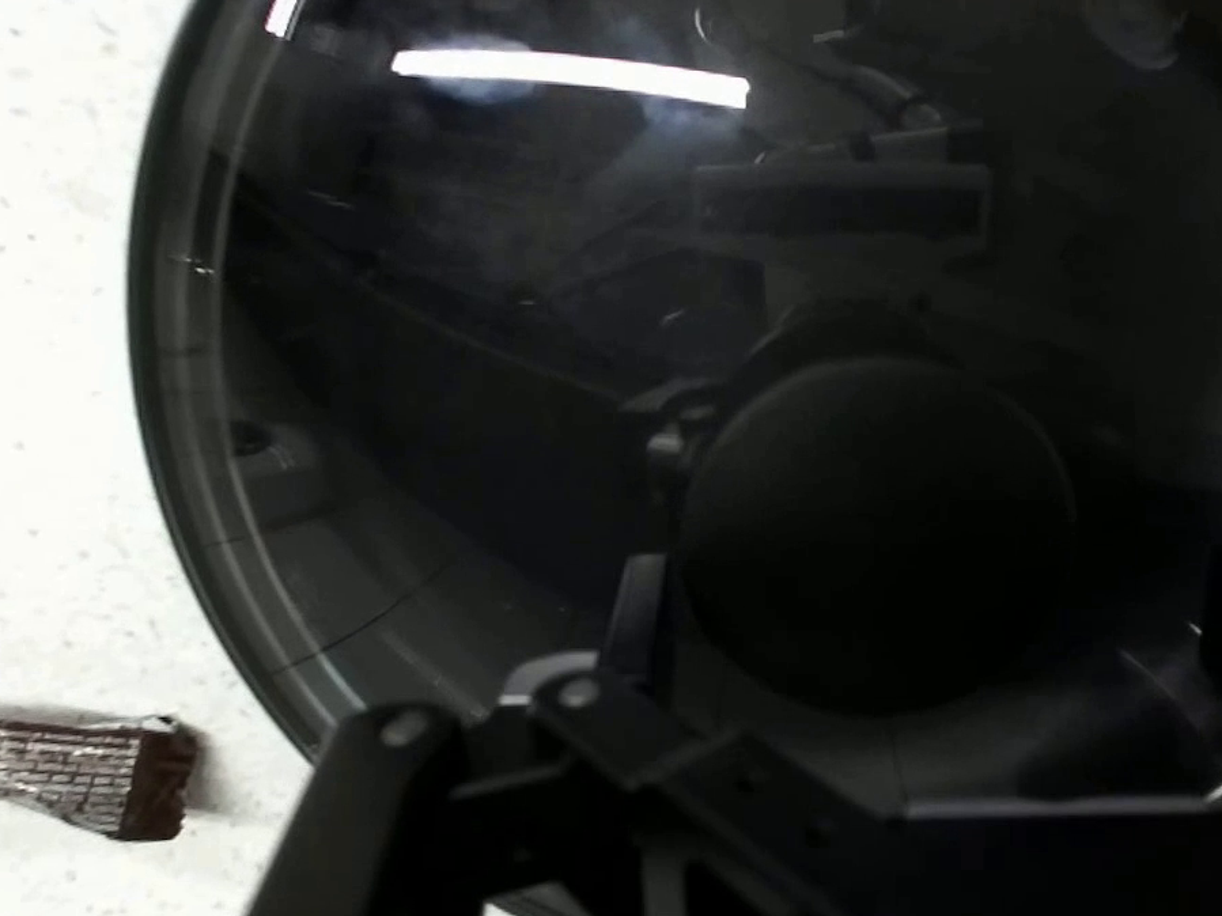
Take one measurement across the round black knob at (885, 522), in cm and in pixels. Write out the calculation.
Real size ≈ 5.6 cm
Endpoints: (743, 665), (1010, 398)
Size in pixels = √((1010 - 743)² + (665 - 398)²) = 378 px
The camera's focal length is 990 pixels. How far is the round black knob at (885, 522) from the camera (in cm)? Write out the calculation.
Depth = focal length · real size / size in pixels = 990 · 5.6 / 378 = 14.7 cm
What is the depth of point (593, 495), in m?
0.263
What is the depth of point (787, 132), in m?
0.236
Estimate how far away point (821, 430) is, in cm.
14.5
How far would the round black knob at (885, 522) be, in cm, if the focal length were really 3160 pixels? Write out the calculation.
Depth = focal length · real size / size in pixels = 3160 · 5.6 / 378 = 46.8 cm
